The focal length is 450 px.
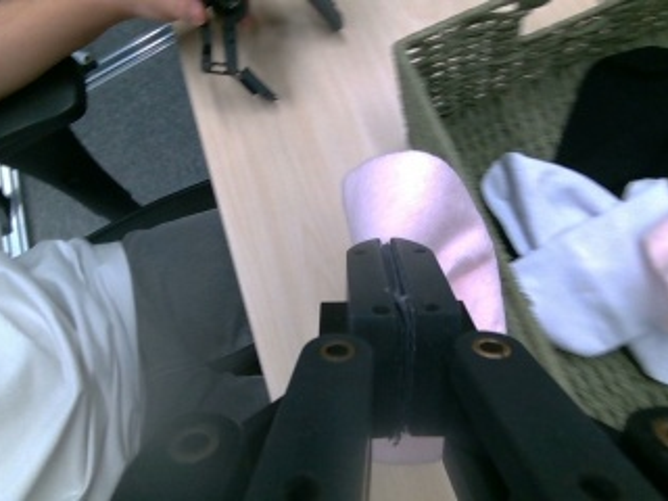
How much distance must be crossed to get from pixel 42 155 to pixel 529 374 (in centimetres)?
61.5

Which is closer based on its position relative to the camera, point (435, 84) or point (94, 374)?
point (435, 84)

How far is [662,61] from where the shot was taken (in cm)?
33.4

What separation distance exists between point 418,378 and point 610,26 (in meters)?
0.37

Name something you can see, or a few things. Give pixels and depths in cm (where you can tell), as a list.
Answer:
- white sock [575, 251]: 30.8 cm
- pink sock [426, 222]
- black sock [646, 115]: 32.5 cm

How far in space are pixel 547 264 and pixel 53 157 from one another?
554 millimetres

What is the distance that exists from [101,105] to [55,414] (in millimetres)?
1291

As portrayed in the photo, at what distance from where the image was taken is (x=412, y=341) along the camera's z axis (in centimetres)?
8.1

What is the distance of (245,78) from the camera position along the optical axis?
1.353ft

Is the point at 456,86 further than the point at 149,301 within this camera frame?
No

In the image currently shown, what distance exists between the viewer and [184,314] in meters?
0.49

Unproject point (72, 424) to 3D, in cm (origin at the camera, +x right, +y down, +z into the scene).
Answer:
(-22.1, 14.7, 38.4)

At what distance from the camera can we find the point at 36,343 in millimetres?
399

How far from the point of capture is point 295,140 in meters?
0.42

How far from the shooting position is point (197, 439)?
58 mm

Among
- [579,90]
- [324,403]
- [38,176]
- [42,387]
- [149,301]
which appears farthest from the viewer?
[38,176]

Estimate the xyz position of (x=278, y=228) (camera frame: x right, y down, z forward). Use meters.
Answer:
(-0.049, -0.020, 0.406)

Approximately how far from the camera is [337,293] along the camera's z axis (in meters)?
0.38
